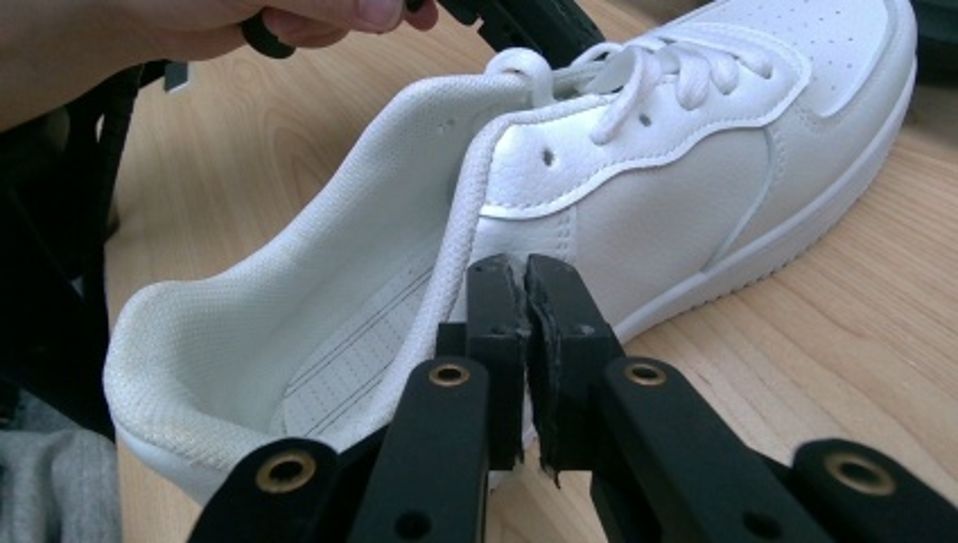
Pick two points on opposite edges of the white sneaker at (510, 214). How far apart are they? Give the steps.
Actual span ~ 24.1 cm
Edge pixels: (107, 371), (911, 59)
Apparent span = sqrt((911 - 107)**2 + (371 - 59)**2) = 862 px
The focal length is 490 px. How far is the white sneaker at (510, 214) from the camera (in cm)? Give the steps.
Depth = focal length * actual span / apparent span = 490 * 24.1 / 862 = 13.7 cm
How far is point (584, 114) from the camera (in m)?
0.127
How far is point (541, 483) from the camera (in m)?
0.158
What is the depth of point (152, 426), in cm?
8.4
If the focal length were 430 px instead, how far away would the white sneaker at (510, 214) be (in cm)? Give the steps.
Depth = focal length * actual span / apparent span = 430 * 24.1 / 862 = 12.0 cm
